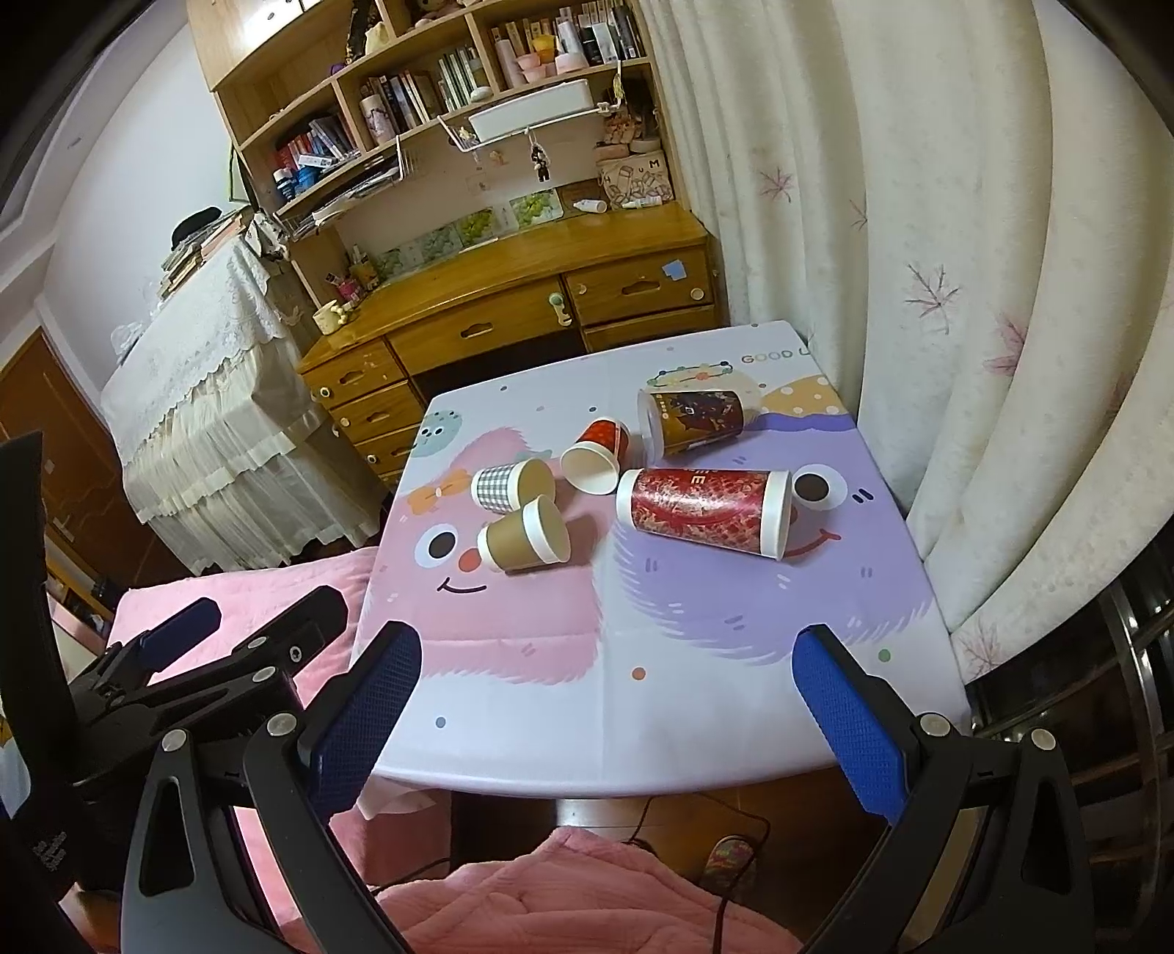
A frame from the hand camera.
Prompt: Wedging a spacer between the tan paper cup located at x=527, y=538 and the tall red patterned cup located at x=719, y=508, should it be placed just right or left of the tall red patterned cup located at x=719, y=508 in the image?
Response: left

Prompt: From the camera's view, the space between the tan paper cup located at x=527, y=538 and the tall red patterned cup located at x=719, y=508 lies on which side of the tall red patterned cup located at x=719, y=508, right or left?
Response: left

